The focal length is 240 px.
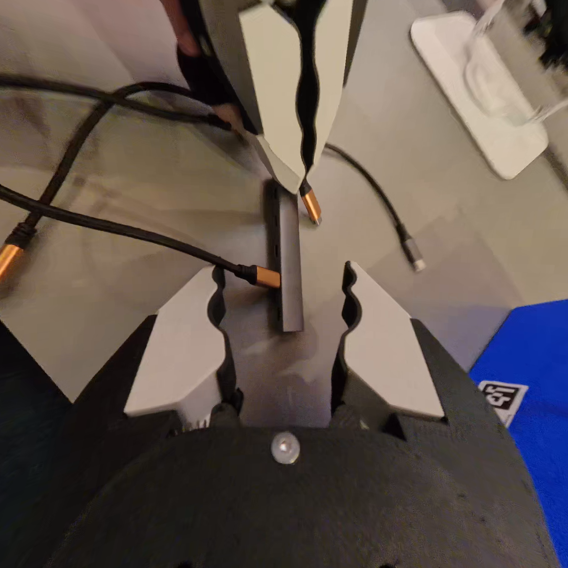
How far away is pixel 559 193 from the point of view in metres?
0.338

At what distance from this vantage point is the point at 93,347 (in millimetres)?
124

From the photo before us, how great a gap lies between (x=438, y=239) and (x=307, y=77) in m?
0.188

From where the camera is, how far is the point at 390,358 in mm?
74

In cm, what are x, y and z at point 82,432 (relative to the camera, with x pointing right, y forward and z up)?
(-4.7, 5.5, -3.4)

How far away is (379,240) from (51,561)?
0.222m

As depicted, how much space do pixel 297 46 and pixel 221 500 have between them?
154 millimetres

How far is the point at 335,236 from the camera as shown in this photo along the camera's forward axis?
192 mm

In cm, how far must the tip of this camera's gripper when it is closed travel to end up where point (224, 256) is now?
4.0

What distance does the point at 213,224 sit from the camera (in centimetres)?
15.9

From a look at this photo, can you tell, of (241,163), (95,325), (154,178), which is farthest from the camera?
(241,163)

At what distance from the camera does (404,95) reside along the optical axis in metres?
0.261

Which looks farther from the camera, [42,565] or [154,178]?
[154,178]

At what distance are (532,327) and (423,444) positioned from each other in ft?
0.778

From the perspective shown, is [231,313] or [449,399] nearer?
[449,399]

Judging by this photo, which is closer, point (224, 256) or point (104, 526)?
point (104, 526)

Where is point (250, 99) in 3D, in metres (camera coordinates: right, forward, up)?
(-0.014, 0.103, 0.080)

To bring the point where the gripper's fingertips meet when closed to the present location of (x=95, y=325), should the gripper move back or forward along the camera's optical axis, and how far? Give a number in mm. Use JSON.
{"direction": "back", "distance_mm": 26}

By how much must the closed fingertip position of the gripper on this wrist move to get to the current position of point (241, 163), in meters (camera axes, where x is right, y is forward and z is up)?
(-0.032, 0.024, 0.074)

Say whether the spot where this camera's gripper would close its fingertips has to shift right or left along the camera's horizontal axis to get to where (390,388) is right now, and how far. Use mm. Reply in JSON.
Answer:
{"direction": "right", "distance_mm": 29}

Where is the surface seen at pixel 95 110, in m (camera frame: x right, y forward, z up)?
(-0.113, 0.143, 0.104)

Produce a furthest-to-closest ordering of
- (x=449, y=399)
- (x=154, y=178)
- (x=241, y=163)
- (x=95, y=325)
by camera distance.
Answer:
(x=241, y=163), (x=154, y=178), (x=95, y=325), (x=449, y=399)

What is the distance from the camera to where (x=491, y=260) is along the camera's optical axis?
254mm

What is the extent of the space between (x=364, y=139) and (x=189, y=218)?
0.180 m

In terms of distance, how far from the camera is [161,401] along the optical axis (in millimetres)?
61

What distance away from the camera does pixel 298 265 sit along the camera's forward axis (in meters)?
0.162

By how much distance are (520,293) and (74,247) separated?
0.395 metres
